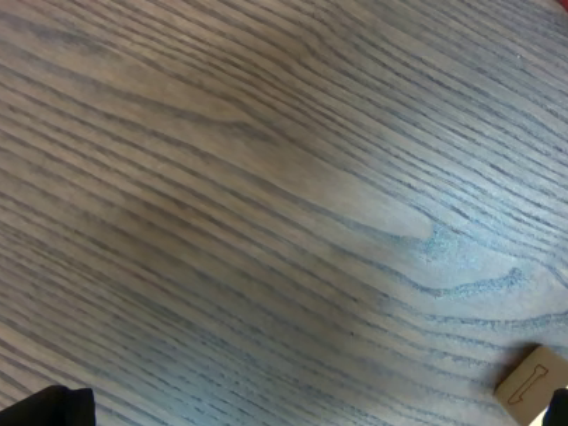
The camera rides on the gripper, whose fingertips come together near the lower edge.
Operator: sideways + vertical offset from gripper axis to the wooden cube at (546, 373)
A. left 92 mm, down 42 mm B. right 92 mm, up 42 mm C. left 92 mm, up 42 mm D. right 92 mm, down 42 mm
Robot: D. right 92 mm, down 42 mm
